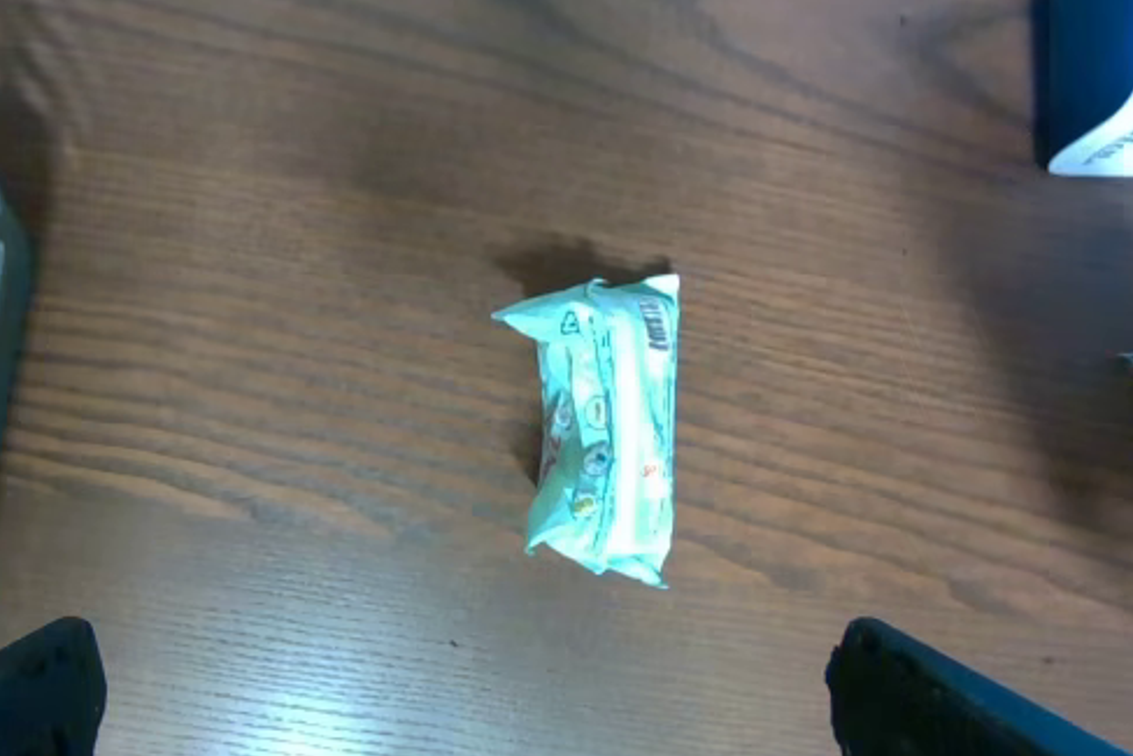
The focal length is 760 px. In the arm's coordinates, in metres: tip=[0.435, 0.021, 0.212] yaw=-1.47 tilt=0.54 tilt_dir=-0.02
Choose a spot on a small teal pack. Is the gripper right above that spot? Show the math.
Small teal pack: at (601, 326)
Where the gripper would land: (415, 521)
Gap right in the image ≈ 0.066 m
Gap up in the image ≈ 0.076 m
Image right, in the arm's axes = (cos(yaw), sin(yaw)) = (cos(-1.47), sin(-1.47)) = (0.101, -0.995)
Image up, in the arm's axes = (-sin(yaw), cos(yaw)) = (0.995, 0.101)
Move = gap right × image right + gap up × image up = 0.066 × (0.101, -0.995) + 0.076 × (0.995, 0.101) = (0.082, -0.058) m
Goal = tip + move = (0.435, 0.021) + (0.082, -0.058) = (0.517, -0.037) m
Length of the move = √(0.082² + (-0.058)²) = 0.100 m
Lined up (within 0.02 m)? 0.100 ≥ 0.02, so no
